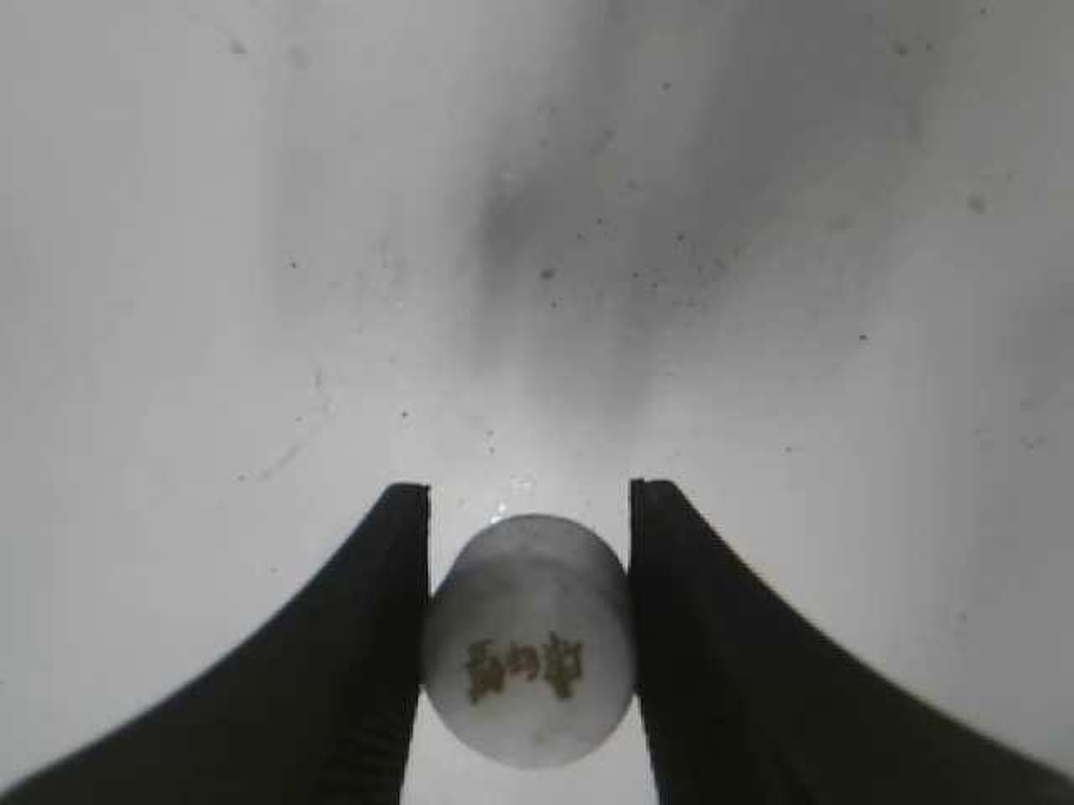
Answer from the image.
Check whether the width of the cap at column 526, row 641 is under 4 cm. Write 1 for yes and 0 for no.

1

